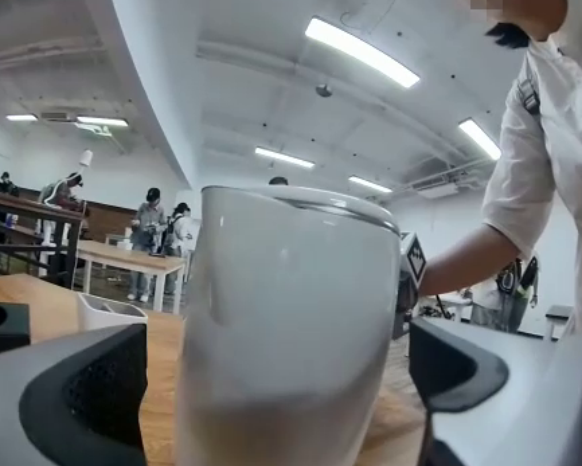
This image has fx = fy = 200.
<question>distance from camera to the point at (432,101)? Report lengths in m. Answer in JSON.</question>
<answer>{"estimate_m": 2.566}</answer>
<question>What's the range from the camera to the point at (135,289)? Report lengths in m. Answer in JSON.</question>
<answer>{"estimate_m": 2.516}</answer>
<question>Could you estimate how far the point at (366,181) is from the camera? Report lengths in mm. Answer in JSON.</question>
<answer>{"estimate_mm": 4471}</answer>
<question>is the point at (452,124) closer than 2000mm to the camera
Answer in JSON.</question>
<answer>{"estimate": false}</answer>
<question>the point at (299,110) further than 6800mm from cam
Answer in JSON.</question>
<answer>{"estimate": false}</answer>
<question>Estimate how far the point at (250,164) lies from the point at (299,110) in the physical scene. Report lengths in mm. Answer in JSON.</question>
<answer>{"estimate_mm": 2067}</answer>
